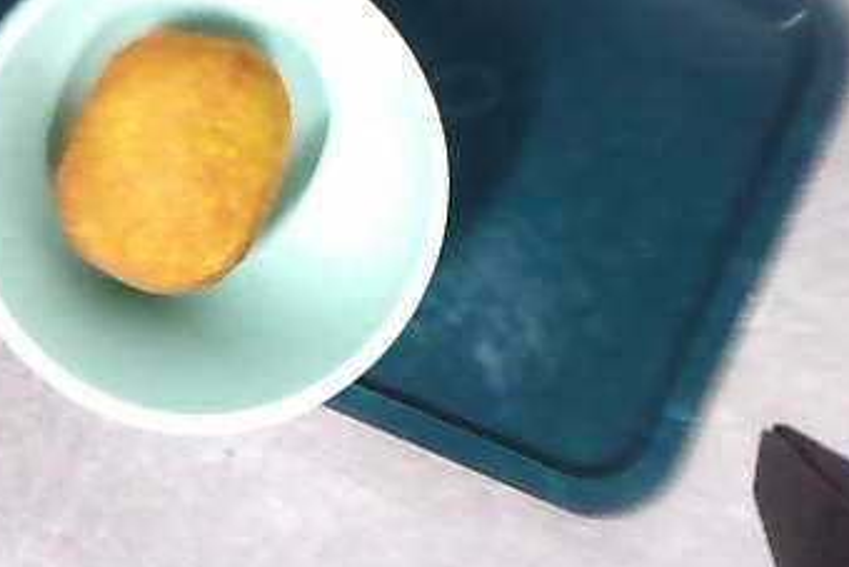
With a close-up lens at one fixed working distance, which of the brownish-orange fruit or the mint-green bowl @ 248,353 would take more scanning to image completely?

the mint-green bowl

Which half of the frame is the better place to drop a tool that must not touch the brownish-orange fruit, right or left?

right

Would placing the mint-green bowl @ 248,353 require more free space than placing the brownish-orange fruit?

yes

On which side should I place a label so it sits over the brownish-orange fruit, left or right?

left

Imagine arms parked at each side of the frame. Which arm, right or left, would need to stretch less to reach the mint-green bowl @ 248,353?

left

